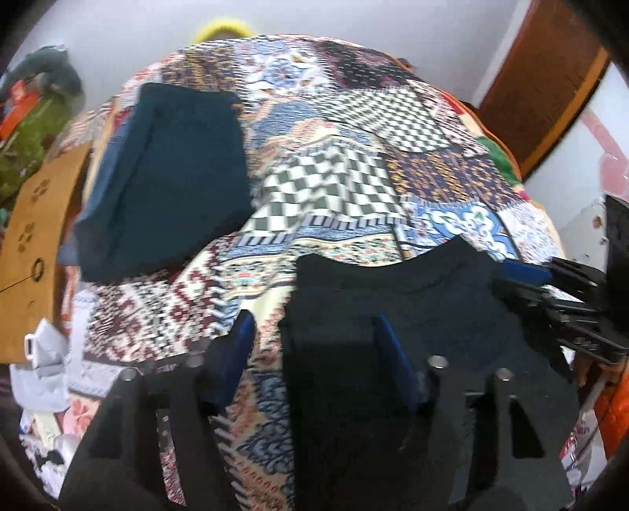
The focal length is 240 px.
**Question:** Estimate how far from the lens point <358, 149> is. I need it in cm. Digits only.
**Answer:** 27.3

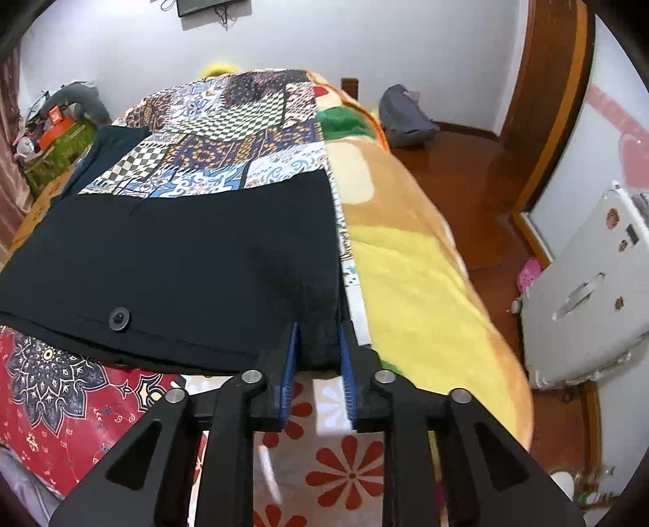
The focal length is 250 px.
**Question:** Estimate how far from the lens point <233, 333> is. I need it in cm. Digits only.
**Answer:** 12.9

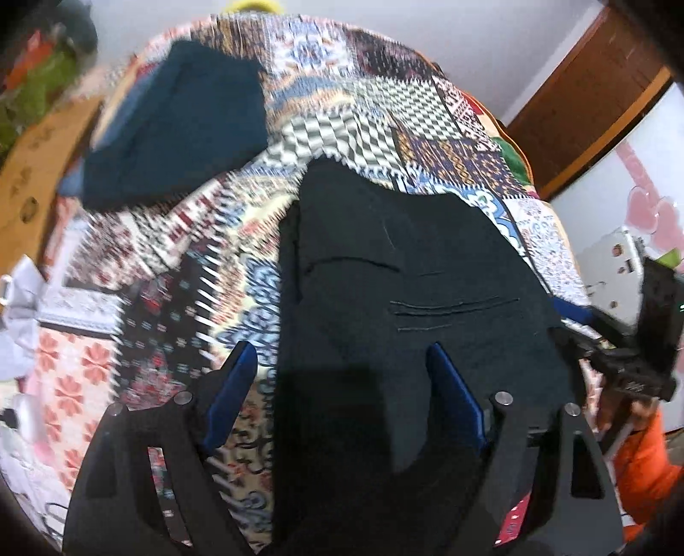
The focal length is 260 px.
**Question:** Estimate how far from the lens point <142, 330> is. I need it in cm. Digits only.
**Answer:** 16.7

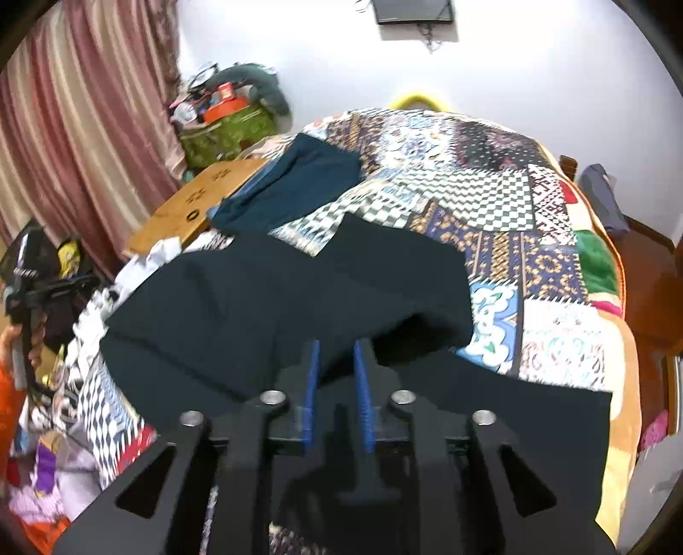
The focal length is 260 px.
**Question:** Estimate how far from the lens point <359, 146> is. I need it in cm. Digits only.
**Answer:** 65.3

